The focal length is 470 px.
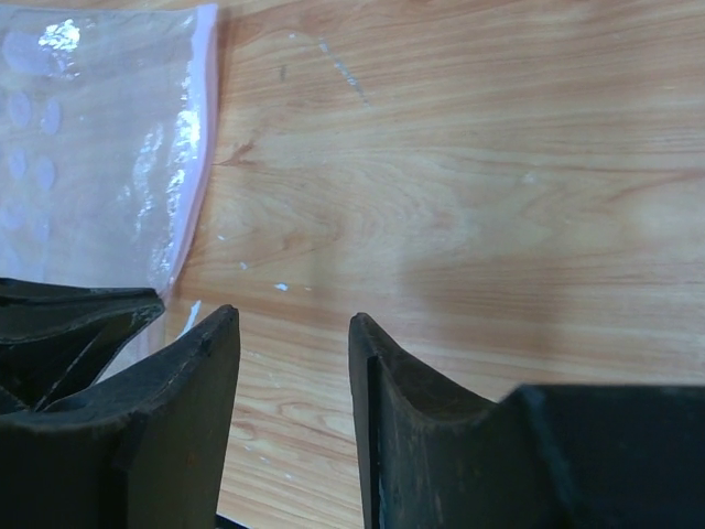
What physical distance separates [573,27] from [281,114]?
125mm

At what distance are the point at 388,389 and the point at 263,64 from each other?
7.66 inches

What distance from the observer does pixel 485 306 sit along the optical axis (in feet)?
0.619

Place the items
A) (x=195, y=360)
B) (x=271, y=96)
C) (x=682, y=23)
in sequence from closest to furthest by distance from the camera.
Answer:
(x=195, y=360) → (x=682, y=23) → (x=271, y=96)

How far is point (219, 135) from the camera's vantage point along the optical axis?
0.244 m

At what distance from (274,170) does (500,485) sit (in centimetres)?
21.0

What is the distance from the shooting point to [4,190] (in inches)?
13.84

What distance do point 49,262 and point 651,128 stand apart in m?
0.366

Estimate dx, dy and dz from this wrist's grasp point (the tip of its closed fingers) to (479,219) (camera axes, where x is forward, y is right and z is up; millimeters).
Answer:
(39, 68, 34)

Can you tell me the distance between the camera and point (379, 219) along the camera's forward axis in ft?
0.676

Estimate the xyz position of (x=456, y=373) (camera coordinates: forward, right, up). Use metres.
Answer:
(0.196, 0.042, -0.044)

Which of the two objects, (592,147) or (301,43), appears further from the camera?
(301,43)

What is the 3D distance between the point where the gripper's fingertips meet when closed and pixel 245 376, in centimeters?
11.5

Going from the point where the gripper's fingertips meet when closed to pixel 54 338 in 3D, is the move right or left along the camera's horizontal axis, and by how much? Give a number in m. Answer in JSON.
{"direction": "left", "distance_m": 0.109}

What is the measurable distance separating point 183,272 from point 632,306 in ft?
0.706

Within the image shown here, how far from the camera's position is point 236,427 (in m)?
0.255

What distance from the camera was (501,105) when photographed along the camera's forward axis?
0.591ft

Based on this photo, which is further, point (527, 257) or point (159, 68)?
point (159, 68)

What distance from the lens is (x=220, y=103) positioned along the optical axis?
0.242m

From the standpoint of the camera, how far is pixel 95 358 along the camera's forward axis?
223 mm

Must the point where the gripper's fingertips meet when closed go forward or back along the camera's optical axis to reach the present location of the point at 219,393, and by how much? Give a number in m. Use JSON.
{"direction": "back", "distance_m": 0.033}

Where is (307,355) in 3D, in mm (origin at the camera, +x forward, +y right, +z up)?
(229, -22, -44)

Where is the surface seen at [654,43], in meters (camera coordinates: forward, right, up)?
(0.158, 0.096, 0.071)

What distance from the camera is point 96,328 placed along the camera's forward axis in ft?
0.698

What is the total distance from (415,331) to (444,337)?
0.012 metres

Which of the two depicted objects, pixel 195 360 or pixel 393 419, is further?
pixel 195 360

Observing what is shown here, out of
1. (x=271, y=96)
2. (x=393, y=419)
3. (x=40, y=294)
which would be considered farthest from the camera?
(x=271, y=96)
